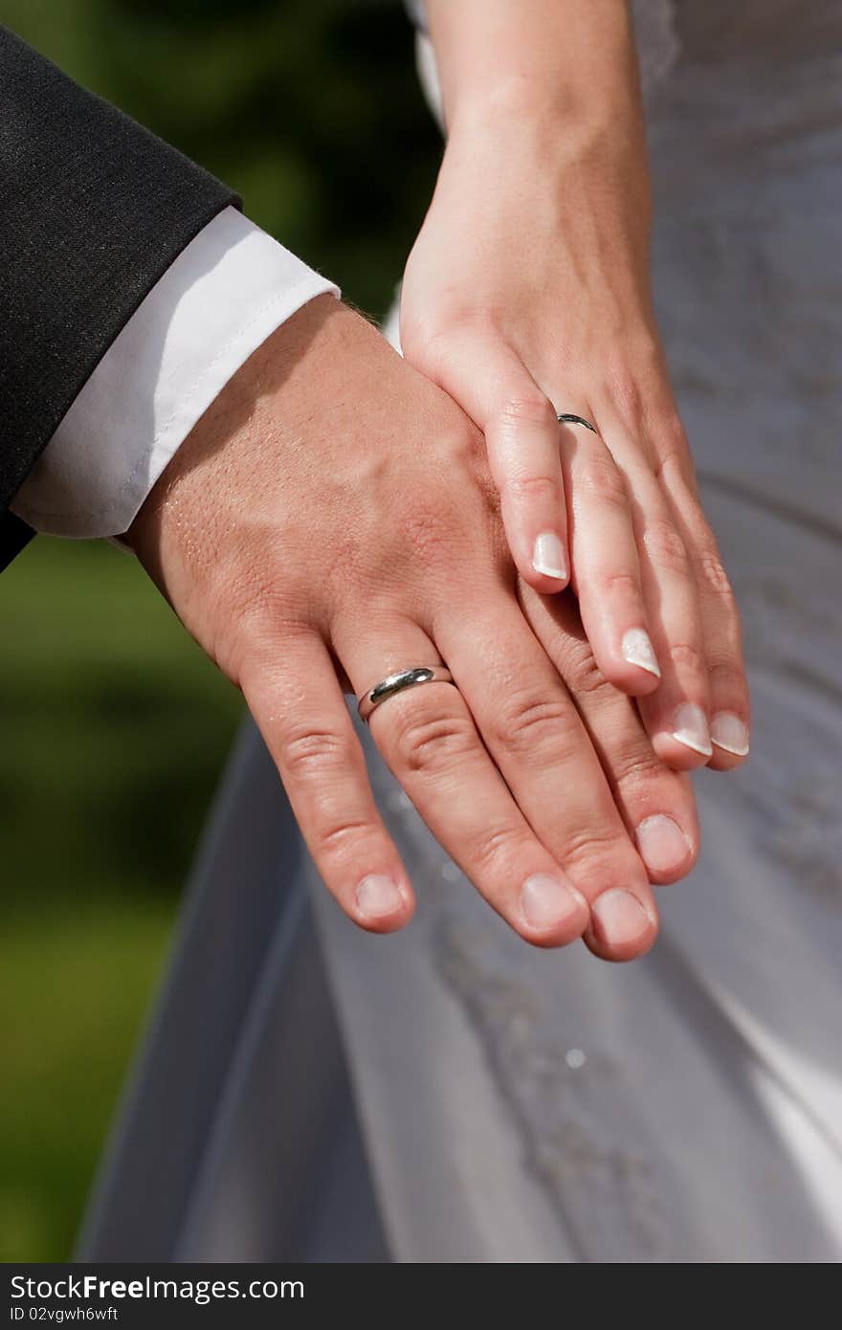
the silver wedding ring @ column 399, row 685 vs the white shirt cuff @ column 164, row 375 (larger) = The white shirt cuff
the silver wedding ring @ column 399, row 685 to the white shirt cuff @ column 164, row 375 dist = 99 mm
